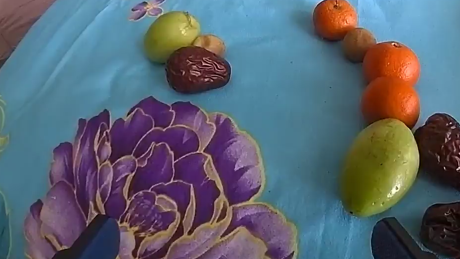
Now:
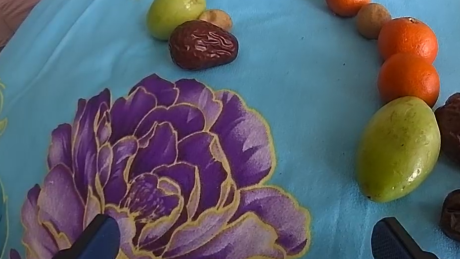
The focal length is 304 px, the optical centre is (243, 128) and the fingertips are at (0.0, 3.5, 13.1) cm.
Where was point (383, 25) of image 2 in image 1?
[368, 50]
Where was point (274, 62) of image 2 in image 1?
[264, 85]
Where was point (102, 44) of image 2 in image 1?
[101, 64]
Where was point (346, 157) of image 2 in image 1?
[331, 176]
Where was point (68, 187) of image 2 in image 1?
[69, 202]
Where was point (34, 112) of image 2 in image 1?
[35, 129]
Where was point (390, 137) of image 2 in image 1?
[371, 157]
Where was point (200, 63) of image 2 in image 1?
[194, 87]
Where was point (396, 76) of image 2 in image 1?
[379, 98]
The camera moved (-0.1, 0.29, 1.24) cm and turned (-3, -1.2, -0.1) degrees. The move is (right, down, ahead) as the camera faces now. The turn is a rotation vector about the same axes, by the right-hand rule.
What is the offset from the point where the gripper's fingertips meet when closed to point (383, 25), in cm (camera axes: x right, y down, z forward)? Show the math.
In image 1: (368, 50)
Lens distortion: too large to triangulate
Depth by eye ≈ 16.9 cm
Right of the camera ≈ 8.8 cm
Down from the camera ≈ -6.4 cm
Offset = (right, down, depth) - fingertips = (8.8, -6.4, 16.9) - (0.0, 3.5, 13.1) = (8.8, -9.9, 3.8) cm
Between the fingers? no
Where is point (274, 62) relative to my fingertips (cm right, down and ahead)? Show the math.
In image 1: (264, 85)
Lens distortion: small
Corrected for the turn = (264, 85) rotated by (3, 1.2, 0.1) degrees = (271, 69)
Shift in y = 69 - 62 = 7 px, too small to triangulate
Depth by eye ≈ 19.3 cm
Right of the camera = (x - centre x) × depth / focal length = (274 - 243) × 19.3 / 304 = 2.0 cm
Down from the camera = (y - centre y) × depth / focal length = (62 - 128) × 19.3 / 304 = -4.2 cm
Offset = (right, down, depth) - fingertips = (2.0, -4.2, 19.3) - (0.0, 3.5, 13.1) = (2.0, -7.7, 6.2) cm
Between the fingers? no
